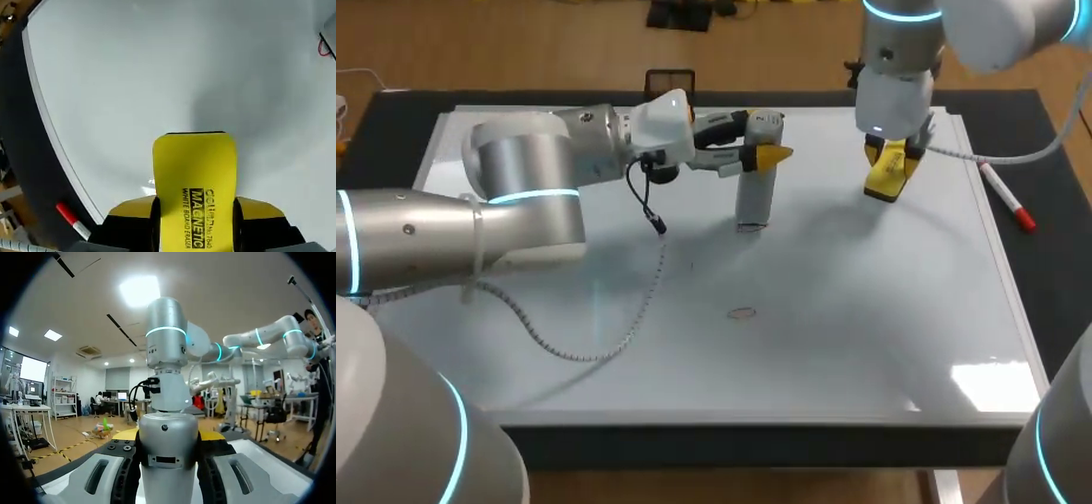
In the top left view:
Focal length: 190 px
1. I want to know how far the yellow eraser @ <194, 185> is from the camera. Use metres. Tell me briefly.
It's 0.120 m away.
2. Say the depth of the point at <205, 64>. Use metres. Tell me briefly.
0.184 m.
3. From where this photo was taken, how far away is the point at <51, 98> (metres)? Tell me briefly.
0.233 m or so.
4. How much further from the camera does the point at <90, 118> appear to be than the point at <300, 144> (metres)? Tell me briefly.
Just about 0.052 m.
